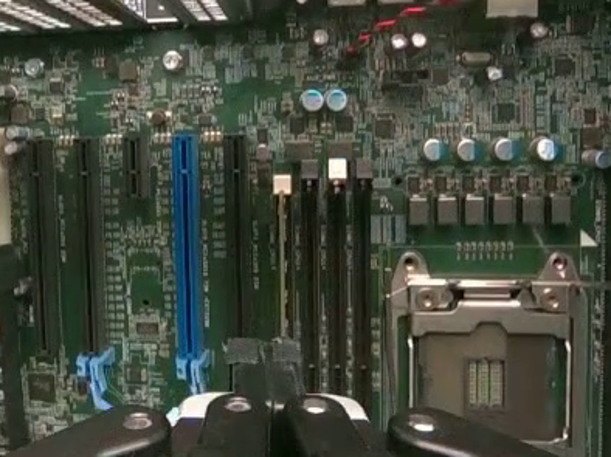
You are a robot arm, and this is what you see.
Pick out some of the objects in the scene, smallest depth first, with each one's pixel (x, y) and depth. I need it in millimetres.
silver capacitor: [503, 149], 227 mm
metal CPU socket: [503, 353], 237 mm
black memory slot: [236, 160], 240 mm
black memory slot: [362, 220], 242 mm
blue PCIe slot: [193, 360], 244 mm
black memory slot: [337, 293], 244 mm
black expansion slot: [307, 285], 246 mm
blue plastic latch: [100, 364], 248 mm
black memory slot: [90, 219], 251 mm
black memory slot: [42, 236], 253 mm

